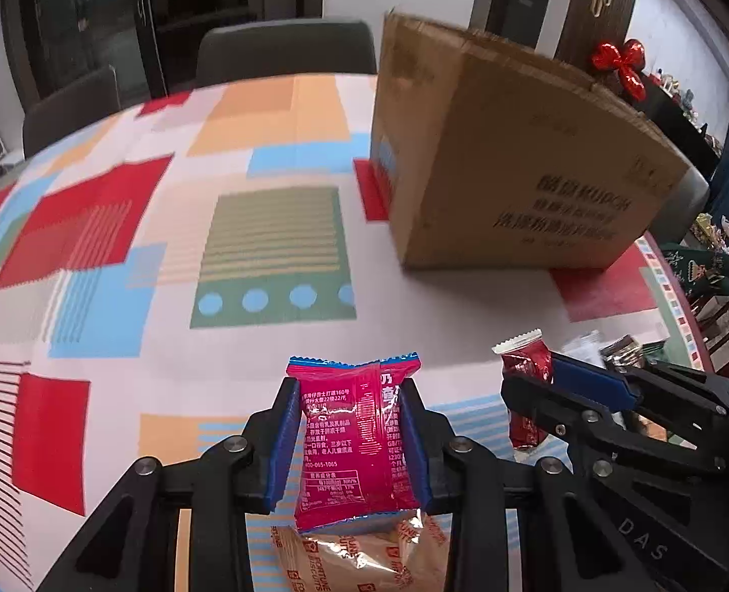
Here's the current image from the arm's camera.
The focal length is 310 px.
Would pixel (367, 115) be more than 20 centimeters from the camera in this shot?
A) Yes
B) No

A

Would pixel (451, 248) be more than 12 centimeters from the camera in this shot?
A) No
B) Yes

B

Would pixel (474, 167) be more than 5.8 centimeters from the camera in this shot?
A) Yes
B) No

A

